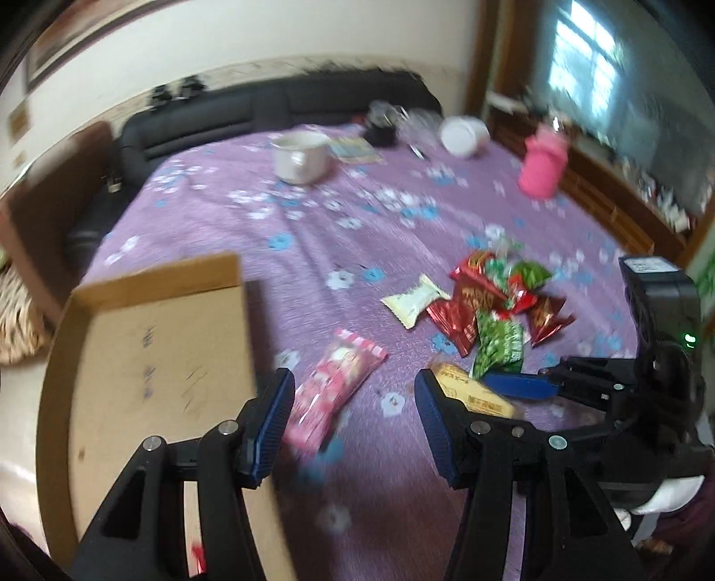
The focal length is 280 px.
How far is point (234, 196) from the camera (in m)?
0.34
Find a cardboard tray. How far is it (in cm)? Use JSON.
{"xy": [150, 354], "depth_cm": 17.8}
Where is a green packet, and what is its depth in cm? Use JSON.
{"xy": [500, 338], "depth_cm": 18.4}
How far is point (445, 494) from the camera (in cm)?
13.6
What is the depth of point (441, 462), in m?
0.07
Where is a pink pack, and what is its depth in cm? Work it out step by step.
Pixel: (351, 358)
Endpoints: (308, 377), (345, 402)
Span in the image = √((345 - 308)² + (402 - 377)²) = 45 px
Real span ≈ 2.9 cm
Distance from the camera = focal length · real span / span in the image = 280 · 2.9 / 45 = 18.0 cm
